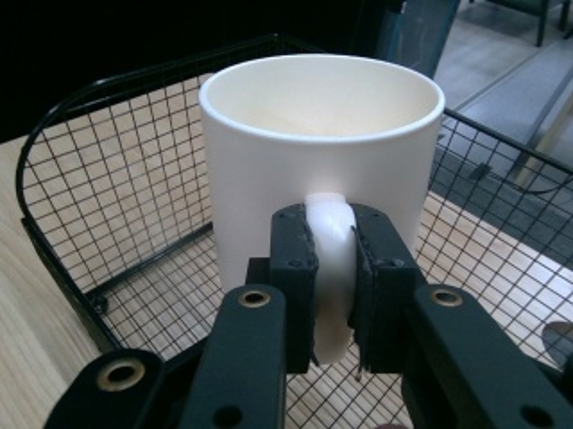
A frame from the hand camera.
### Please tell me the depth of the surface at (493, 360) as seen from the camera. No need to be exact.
5 centimetres.

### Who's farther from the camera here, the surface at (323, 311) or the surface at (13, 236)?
The surface at (13, 236).

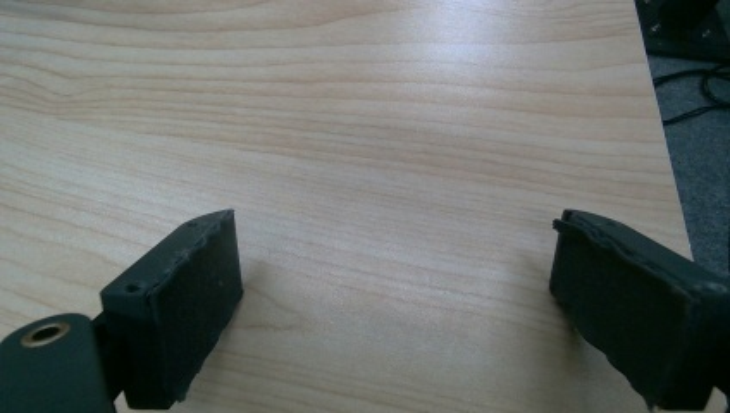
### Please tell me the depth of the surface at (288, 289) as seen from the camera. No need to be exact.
10 centimetres.

